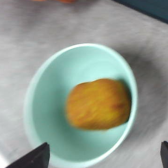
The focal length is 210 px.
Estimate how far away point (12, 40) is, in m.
0.333
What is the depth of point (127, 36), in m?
0.259
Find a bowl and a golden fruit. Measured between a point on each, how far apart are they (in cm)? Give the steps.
Bowl: pixel (47, 108), depth ≈ 23.6 cm
Golden fruit: pixel (99, 104), depth ≈ 20.6 cm
Difference in the image plane ≈ 5.9 cm
Depth difference = 23.6 − 20.6 = 3.0 cm
Distance = √(difference in the image plane² + depth difference²) = √(5.9² + 3.0²) = 6.6 cm
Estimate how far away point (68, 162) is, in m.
0.199
